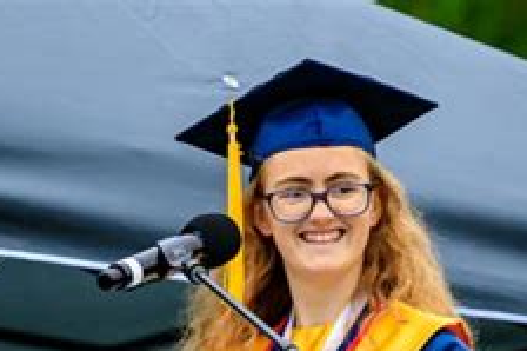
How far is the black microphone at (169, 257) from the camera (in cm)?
1138.4
